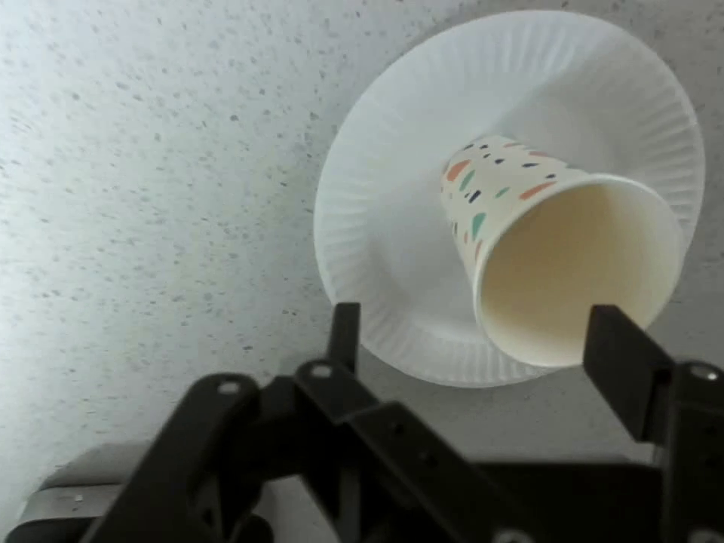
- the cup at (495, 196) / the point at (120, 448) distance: 30.5 cm
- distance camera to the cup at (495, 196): 22.1 cm
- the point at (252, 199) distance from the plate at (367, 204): 6.3 cm
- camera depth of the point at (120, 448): 37.5 cm
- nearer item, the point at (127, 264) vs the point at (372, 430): The point at (372, 430)
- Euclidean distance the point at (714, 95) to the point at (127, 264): 34.0 cm
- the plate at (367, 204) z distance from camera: 30.7 cm
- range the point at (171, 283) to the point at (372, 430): 25.5 cm
